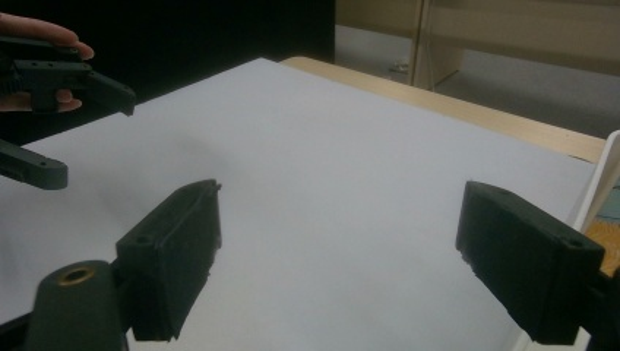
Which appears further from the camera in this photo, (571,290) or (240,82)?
(240,82)

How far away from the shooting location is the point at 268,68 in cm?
60.0

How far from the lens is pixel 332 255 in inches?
10.34

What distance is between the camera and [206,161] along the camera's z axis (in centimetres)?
37.9

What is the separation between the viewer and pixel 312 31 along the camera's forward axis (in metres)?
1.370

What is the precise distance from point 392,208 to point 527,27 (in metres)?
1.474

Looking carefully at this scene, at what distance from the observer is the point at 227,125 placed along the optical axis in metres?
0.444

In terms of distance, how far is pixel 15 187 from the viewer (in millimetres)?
361

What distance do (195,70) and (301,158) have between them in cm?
79.2

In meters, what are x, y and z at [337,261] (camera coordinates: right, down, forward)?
(0.022, 0.069, 0.258)

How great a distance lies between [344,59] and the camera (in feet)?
7.883

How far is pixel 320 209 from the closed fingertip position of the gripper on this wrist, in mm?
194

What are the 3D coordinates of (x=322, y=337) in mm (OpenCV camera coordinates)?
(8, 108, 212)

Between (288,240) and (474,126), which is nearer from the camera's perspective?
(288,240)

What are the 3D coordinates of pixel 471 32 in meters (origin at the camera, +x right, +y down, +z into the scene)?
(0.755, -0.667, 1.474)

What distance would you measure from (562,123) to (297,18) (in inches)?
54.33

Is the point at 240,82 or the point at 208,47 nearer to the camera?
the point at 240,82

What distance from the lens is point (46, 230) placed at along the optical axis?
306 mm

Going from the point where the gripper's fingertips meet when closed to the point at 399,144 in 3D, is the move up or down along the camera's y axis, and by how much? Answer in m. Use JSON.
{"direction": "up", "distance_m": 0.044}

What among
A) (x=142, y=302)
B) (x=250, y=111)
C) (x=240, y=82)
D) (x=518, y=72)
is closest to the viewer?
(x=142, y=302)

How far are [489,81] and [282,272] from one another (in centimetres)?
215.5

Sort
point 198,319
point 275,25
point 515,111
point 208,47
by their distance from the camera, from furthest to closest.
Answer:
1. point 515,111
2. point 275,25
3. point 208,47
4. point 198,319

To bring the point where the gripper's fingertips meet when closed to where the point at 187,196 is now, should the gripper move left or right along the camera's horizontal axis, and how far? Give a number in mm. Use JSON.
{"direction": "left", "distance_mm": 41}

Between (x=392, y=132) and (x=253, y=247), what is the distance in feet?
0.758

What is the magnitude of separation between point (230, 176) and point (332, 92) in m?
0.234

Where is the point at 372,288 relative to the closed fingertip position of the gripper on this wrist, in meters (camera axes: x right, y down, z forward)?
(0.037, 0.078, 0.124)

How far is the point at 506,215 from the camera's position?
0.080m
